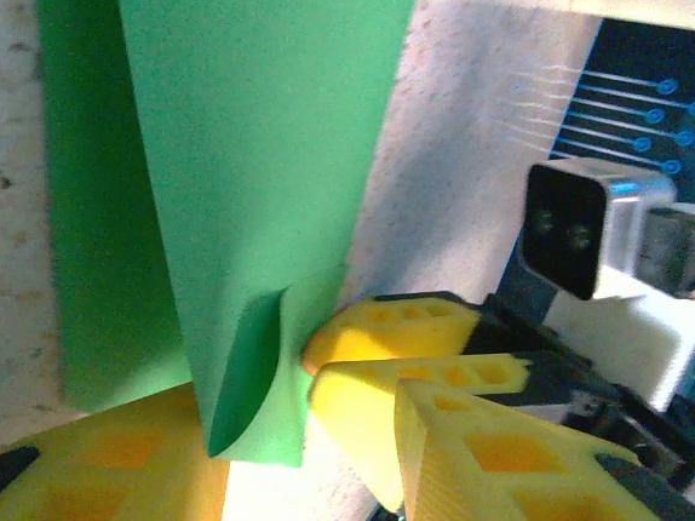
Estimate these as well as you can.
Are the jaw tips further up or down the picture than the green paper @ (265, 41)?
Down
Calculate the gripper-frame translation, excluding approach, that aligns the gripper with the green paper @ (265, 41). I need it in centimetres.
1.0 cm to the left, then 6.4 cm up
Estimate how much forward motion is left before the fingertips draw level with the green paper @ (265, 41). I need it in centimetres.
Approx. 3.1 cm
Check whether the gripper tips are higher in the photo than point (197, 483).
Yes
